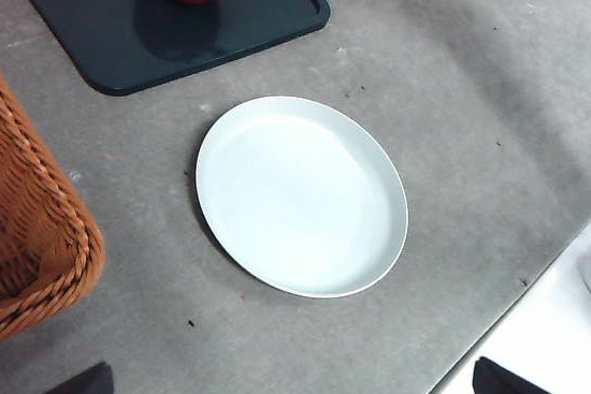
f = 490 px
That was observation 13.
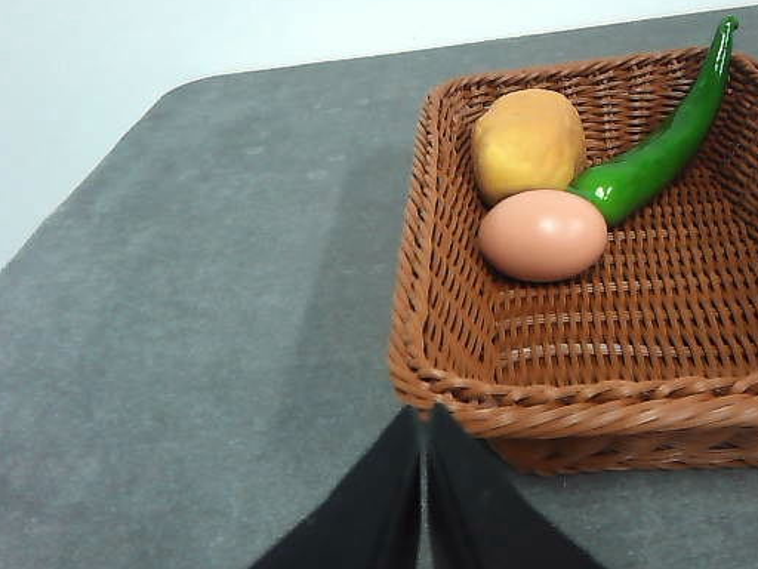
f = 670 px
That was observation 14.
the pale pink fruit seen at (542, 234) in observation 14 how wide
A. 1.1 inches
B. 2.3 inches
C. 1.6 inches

B.

